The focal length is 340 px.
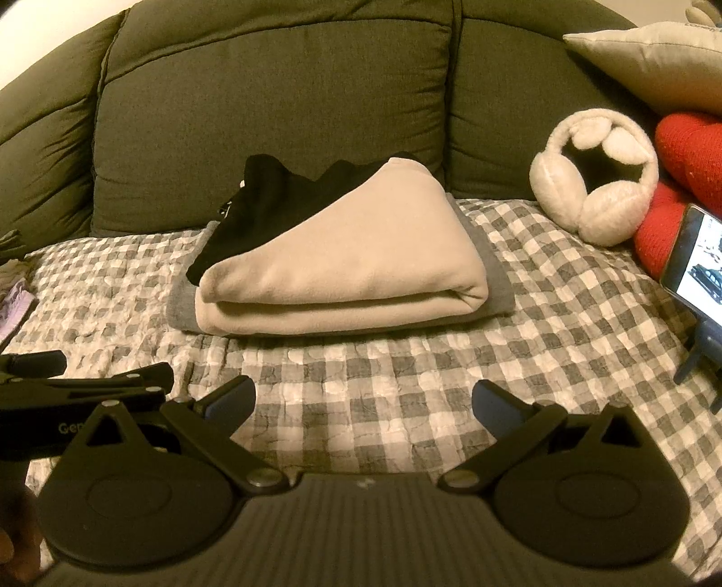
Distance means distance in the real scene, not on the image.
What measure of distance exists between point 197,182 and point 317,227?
244 millimetres

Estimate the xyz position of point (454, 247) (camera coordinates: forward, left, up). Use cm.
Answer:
(21.5, -6.0, 3.5)

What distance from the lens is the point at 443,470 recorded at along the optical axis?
0.541ft

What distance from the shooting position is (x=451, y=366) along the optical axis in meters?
0.225

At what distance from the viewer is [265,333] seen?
0.747 feet

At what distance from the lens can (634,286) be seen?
252 mm

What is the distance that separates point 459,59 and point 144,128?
453 mm

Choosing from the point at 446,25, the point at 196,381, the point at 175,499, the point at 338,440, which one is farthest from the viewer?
the point at 446,25

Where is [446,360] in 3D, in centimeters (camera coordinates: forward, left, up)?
(23.0, -5.9, -4.2)

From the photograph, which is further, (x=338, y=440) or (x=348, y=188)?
(x=348, y=188)

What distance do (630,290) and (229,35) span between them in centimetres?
57.4

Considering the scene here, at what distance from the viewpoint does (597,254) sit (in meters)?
0.298

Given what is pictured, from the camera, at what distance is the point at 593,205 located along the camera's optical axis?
295 millimetres

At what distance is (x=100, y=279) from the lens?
330mm

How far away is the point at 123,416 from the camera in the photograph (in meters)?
0.064

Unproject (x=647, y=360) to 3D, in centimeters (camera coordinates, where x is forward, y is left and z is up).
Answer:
(19.6, -23.2, -4.9)

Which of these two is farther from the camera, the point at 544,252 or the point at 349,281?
the point at 544,252

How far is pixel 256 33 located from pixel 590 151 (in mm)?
465

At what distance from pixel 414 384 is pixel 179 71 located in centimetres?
49.3

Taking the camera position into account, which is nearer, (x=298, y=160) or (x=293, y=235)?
(x=293, y=235)

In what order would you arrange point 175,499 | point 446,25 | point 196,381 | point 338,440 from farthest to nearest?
point 446,25
point 196,381
point 338,440
point 175,499

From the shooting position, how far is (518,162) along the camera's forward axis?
1.313 ft

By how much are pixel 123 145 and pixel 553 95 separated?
0.630m
